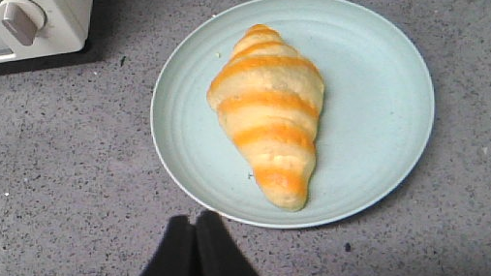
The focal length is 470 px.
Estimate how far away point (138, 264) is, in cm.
32.9
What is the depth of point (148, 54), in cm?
43.1
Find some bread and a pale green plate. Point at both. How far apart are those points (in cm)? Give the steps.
Bread: at (265, 96), depth: about 32.3 cm
Pale green plate: at (377, 116), depth: about 34.5 cm
Difference across the image: about 8.4 cm
Depth difference = 34.5 - 32.3 = 2.2 cm
Distance = sqrt(difference across the image^2 + depth difference^2) = sqrt(8.4^2 + 2.2^2) = 8.7 cm
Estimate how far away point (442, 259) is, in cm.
29.0
